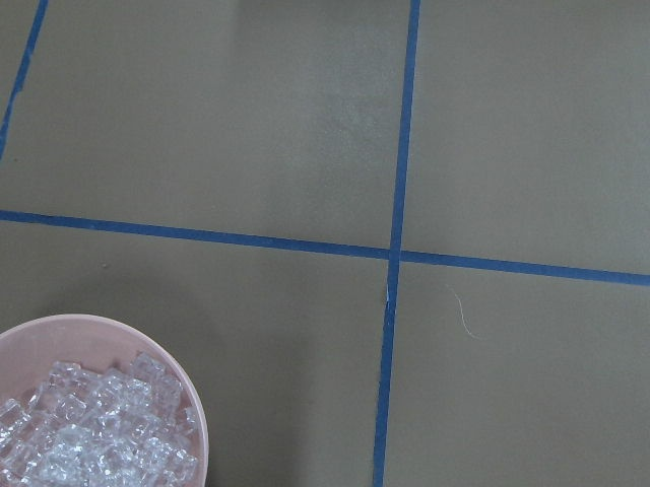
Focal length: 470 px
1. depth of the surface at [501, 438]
40.5 cm
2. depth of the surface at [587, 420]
40.8 cm
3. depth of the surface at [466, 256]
44.3 cm
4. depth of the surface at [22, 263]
44.5 cm
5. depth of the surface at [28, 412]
37.9 cm
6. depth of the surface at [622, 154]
46.5 cm
